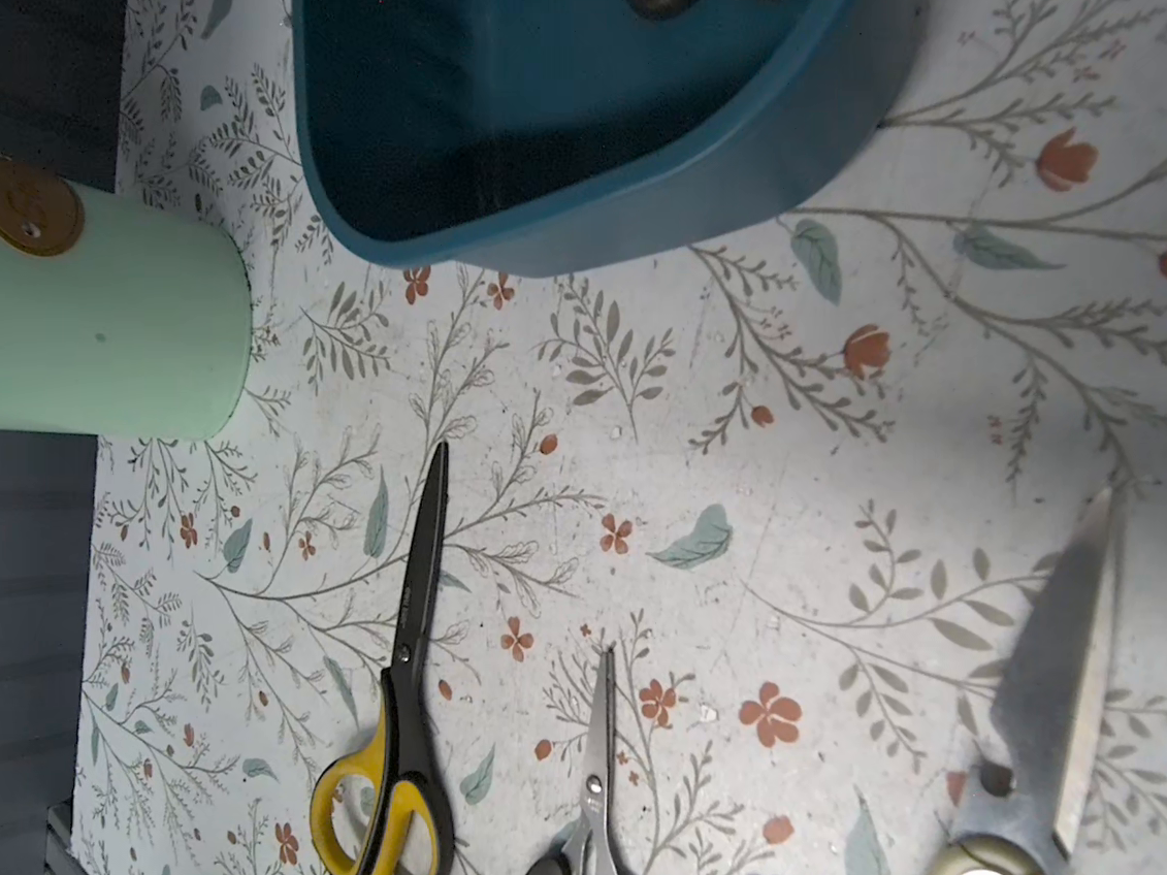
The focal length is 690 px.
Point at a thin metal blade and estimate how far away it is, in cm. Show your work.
Position in the image: (1048, 699)
Edge pixels: (1012, 841), (1115, 500)
Apparent size = √((1115 − 1012)² + (841 − 500)²) = 356 px
Actual size ≈ 7.2 cm
Distance = focal length × actual size ÷ apparent size = 690 × 7.2 ÷ 356 = 14.0 cm
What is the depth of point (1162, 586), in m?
0.14
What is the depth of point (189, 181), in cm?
36.7
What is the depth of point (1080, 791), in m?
0.15
